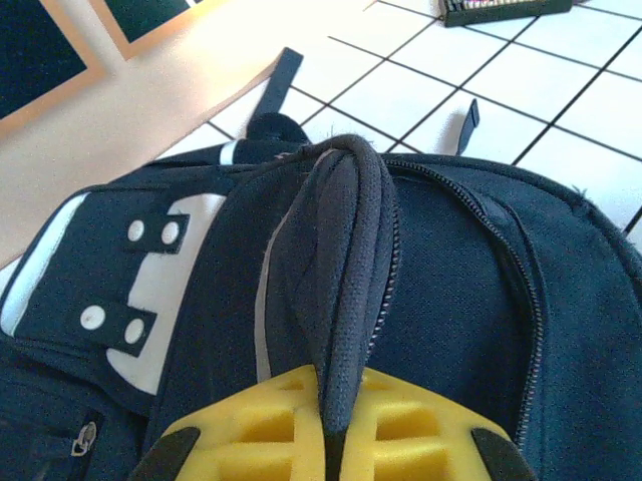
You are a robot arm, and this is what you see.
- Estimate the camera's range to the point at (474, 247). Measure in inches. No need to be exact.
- Approx. 6 inches
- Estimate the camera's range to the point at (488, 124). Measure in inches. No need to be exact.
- Approx. 15 inches
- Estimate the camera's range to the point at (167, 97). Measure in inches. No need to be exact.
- Approx. 16 inches
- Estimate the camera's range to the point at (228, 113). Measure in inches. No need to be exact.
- Approx. 18 inches
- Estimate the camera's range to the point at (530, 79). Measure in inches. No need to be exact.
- Approx. 16 inches
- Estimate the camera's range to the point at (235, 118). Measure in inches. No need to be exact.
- Approx. 18 inches
